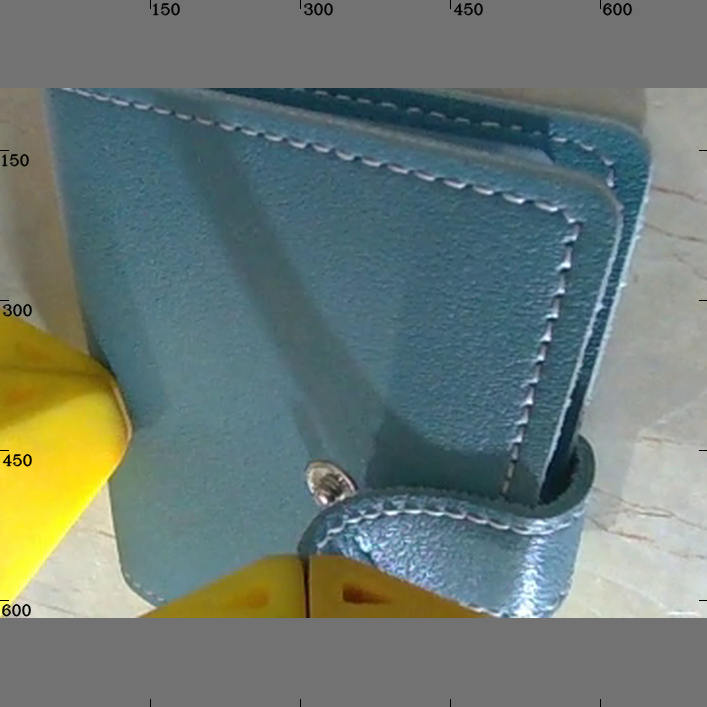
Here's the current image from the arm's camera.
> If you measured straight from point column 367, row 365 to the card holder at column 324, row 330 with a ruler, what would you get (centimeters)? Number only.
0.7
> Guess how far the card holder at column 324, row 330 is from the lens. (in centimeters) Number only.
9.3
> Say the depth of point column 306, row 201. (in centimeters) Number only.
8.4
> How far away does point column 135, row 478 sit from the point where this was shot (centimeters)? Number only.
13.1
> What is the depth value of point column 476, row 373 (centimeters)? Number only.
8.5
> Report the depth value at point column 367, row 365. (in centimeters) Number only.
9.2
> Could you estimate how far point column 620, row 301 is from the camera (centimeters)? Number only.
9.3
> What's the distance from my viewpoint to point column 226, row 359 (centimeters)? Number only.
10.4
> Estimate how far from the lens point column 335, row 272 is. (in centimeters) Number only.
8.7
